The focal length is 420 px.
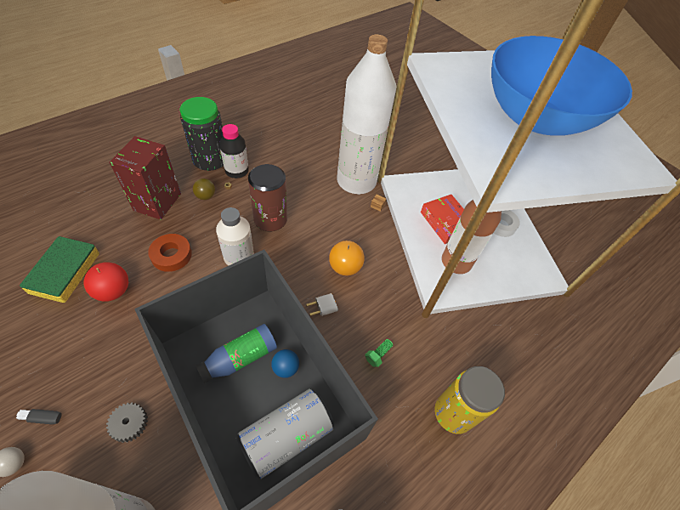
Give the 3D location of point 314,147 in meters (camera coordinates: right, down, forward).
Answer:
(-0.060, -0.248, 0.974)

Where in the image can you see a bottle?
(234, 152)

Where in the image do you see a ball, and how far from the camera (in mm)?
[285,363], 632 mm

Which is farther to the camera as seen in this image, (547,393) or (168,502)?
(547,393)

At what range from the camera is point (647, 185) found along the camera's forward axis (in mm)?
550

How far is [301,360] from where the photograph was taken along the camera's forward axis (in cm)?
67.9

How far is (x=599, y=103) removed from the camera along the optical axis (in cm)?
59.4

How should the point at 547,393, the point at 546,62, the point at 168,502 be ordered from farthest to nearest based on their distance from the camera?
1. the point at 547,393
2. the point at 546,62
3. the point at 168,502

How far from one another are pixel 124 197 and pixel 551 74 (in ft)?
2.57

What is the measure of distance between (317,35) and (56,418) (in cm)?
115.3

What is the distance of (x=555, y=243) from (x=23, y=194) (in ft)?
3.52

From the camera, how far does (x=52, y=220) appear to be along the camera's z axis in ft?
2.63

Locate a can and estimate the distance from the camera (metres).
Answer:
(268, 196), 0.740 metres

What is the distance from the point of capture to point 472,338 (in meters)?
0.73

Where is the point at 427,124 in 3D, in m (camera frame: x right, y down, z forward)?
(0.220, -0.326, 1.055)

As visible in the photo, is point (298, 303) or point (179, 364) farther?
point (179, 364)

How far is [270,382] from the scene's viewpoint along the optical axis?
65.5 cm

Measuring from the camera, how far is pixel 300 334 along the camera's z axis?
67.3 cm

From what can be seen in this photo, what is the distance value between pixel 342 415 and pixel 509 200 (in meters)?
0.39

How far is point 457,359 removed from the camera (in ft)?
2.31
